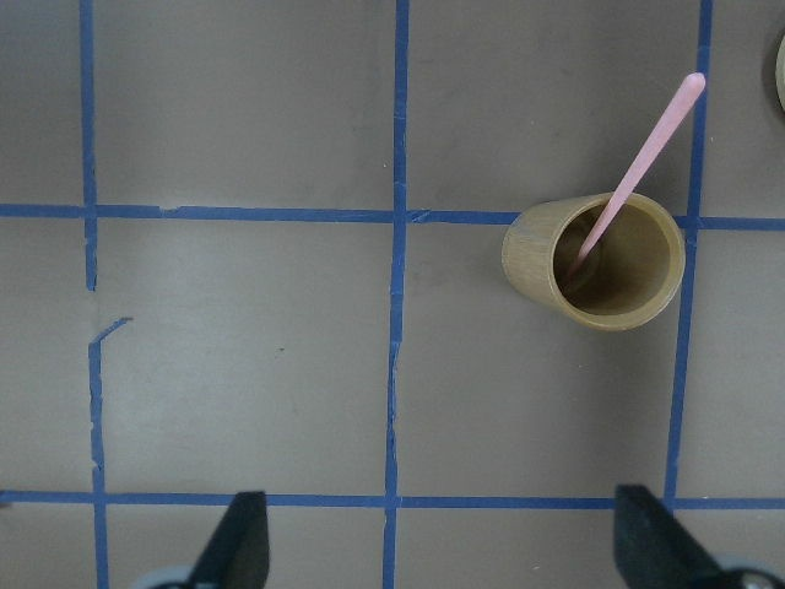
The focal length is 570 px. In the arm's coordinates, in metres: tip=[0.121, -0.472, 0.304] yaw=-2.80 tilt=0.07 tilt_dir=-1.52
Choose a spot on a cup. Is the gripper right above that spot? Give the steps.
Cup: at (628, 279)
Spot straight below the gripper: (403, 347)
Gap right in the picture: about 0.154 m
Gap up in the picture: about 0.055 m
Picture right, in the arm's axes = (cos(yaw), sin(yaw)) = (cos(-2.80), sin(-2.80)) = (-0.942, -0.335)
Picture up, in the arm's axes = (-sin(yaw), cos(yaw)) = (0.335, -0.942)
Move = gap right * picture right + gap up * picture up = 0.154 * (-0.942, -0.335) + 0.055 * (0.335, -0.942) = (-0.127, -0.103) m
New position = tip + move = (0.121, -0.472) + (-0.127, -0.103) = (-0.006, -0.575) m
Length of the move = sqrt((-0.127)^2 + (-0.103)^2) = 0.164 m
Lined up (within 0.02 m)? 0.164 >= 0.02, so no
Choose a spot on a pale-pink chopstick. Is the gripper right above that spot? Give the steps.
Pale-pink chopstick: at (693, 85)
Spot straight below the gripper: (403, 347)
Gap right in the picture: about 0.120 m
Gap up in the picture: about 0.140 m
Picture right, in the arm's axes = (cos(yaw), sin(yaw)) = (cos(-2.80), sin(-2.80)) = (-0.942, -0.335)
Picture up, in the arm's axes = (-sin(yaw), cos(yaw)) = (0.335, -0.942)
Move = gap right * picture right + gap up * picture up = 0.120 * (-0.942, -0.335) + 0.140 * (0.335, -0.942) = (-0.066, -0.172) m
New position = tip + move = (0.121, -0.472) + (-0.066, -0.172) = (0.055, -0.644) m
Length of the move = sqrt((-0.066)^2 + (-0.172)^2) = 0.184 m
Lined up (within 0.02 m)? 0.184 >= 0.02, so no
